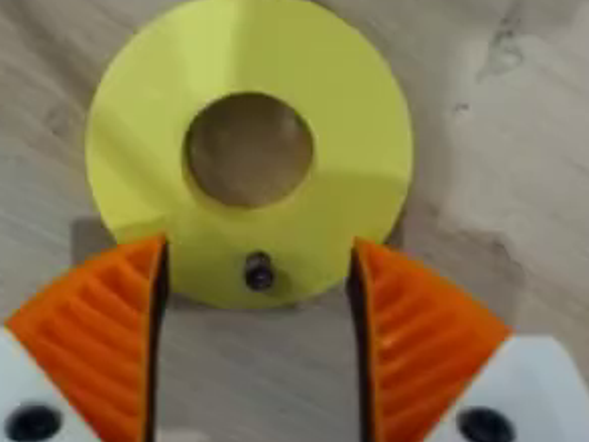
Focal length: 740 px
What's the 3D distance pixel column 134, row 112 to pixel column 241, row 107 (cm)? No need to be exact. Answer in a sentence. They're about 3 centimetres apart.
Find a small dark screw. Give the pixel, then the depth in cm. column 261, row 273, 21 centimetres
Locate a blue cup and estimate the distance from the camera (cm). I can't see the blue cup here.
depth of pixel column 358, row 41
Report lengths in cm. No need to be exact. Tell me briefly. About 19 centimetres.
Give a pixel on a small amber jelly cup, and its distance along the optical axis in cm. I'd need a view that shows the small amber jelly cup, and this one doesn't.
